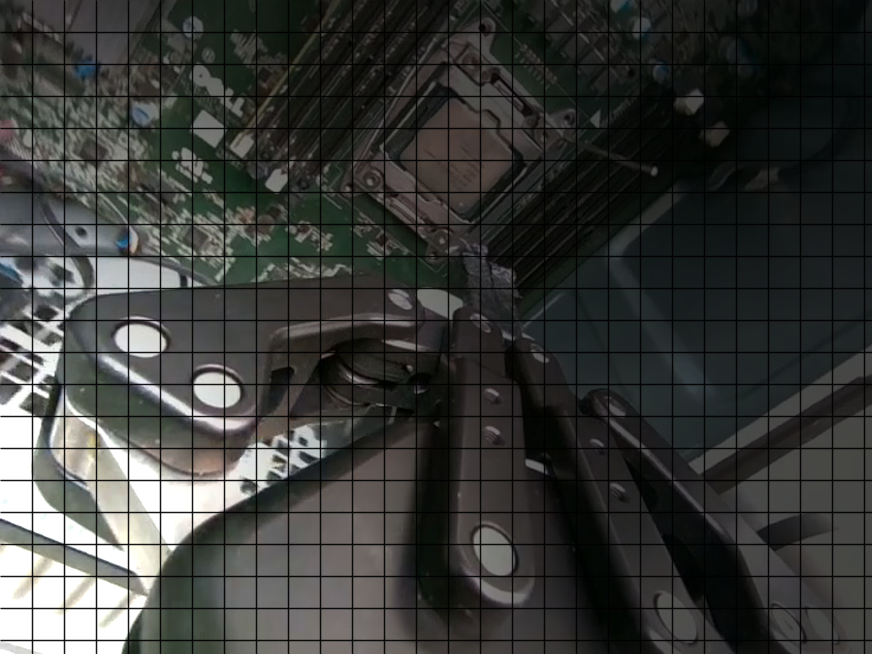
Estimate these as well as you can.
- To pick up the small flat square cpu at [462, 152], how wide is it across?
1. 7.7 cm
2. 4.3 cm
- 2.
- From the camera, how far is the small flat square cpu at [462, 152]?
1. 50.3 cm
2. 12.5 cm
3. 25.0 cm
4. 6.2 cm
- 3.
